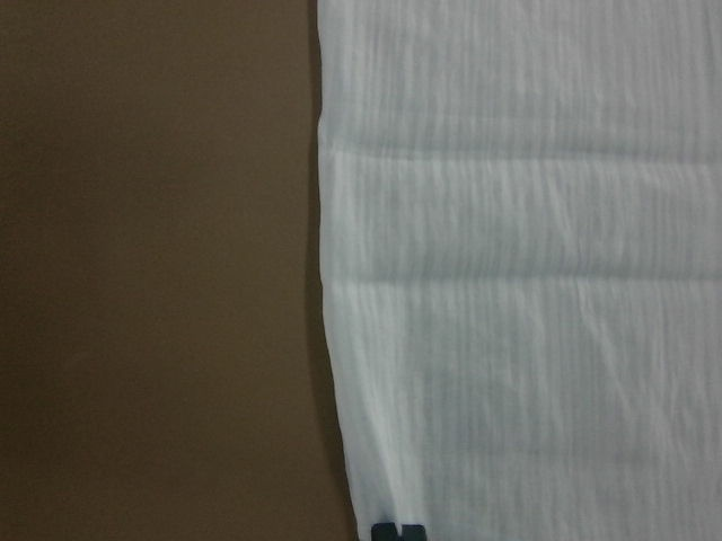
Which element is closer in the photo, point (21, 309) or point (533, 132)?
point (21, 309)

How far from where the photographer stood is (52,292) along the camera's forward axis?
0.527 feet

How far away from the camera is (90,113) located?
0.169 m

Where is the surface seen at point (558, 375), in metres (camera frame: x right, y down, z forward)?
(0.064, 0.033, 0.169)

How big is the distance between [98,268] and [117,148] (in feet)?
0.129

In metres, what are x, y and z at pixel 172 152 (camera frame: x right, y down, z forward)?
(-0.061, -0.039, 0.169)

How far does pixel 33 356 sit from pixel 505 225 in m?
0.153

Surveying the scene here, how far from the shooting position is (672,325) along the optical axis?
175 mm

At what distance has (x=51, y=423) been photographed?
0.511 ft

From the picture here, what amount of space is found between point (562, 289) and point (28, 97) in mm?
184

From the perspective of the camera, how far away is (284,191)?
171mm

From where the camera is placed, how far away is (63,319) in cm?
16.0

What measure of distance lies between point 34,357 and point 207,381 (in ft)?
0.170

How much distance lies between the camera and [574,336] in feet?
0.562

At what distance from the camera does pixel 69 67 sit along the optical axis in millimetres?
170

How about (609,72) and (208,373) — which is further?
(609,72)

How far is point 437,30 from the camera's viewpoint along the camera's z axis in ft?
0.597

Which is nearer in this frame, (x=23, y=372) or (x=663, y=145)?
(x=23, y=372)

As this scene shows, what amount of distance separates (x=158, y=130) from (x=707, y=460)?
0.683ft

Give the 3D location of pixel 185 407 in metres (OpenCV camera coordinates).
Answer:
(-0.053, 0.041, 0.160)

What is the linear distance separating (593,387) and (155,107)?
16.9cm
